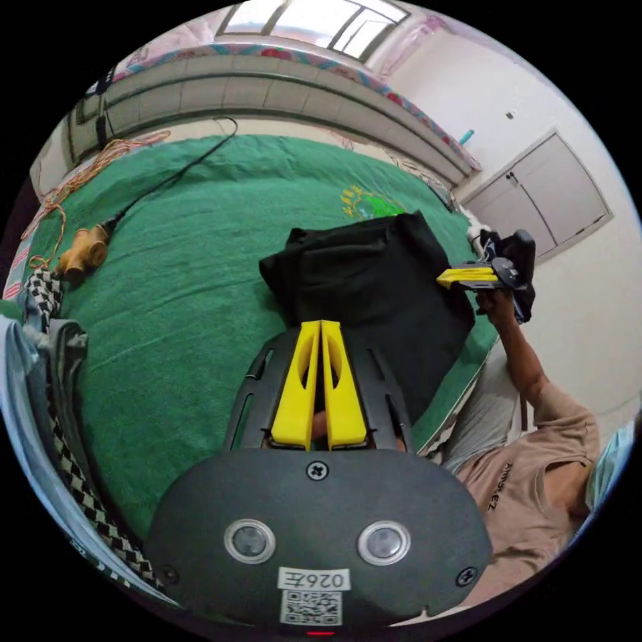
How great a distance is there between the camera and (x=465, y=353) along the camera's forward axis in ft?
1.30

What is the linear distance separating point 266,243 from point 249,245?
0.03 meters

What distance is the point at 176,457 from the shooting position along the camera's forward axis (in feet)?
0.47

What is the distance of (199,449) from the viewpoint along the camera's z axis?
15.6 cm

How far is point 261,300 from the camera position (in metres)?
0.23

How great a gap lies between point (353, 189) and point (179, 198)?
399 mm

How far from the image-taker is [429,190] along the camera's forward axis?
2.177ft

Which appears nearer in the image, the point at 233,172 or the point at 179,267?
the point at 179,267

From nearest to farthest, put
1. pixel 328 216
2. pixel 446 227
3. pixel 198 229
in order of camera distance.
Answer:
pixel 198 229
pixel 328 216
pixel 446 227

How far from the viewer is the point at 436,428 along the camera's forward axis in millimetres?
295

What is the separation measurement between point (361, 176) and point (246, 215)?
0.39 m

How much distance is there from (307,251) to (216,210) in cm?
18.2

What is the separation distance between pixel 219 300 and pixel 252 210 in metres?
0.17

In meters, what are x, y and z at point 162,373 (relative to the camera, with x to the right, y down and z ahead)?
(-0.185, 0.053, 0.165)

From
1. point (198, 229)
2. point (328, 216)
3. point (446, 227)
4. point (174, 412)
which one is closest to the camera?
point (174, 412)

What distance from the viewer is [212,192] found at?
0.826 ft

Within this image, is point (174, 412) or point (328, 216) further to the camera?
point (328, 216)

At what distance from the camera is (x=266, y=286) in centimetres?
24.1

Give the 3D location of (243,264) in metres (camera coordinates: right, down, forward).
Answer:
(-0.110, -0.087, 0.237)

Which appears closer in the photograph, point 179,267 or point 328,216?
point 179,267

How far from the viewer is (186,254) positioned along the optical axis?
0.21 meters

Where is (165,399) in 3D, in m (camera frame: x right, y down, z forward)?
(-0.179, 0.082, 0.158)

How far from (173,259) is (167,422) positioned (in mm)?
209
